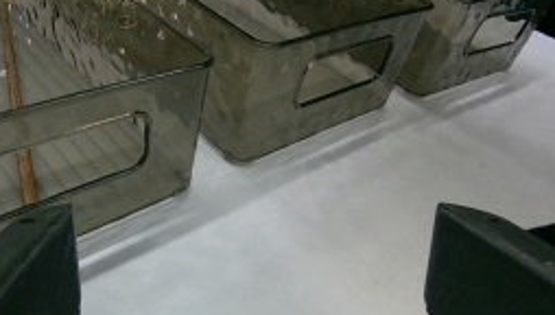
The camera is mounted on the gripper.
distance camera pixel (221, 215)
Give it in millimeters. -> Approx. 243 mm
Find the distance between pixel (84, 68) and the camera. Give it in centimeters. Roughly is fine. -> Approx. 30 cm
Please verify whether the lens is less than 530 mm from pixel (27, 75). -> Yes
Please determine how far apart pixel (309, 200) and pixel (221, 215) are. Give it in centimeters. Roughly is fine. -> Approx. 5 cm
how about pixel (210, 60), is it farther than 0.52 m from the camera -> No
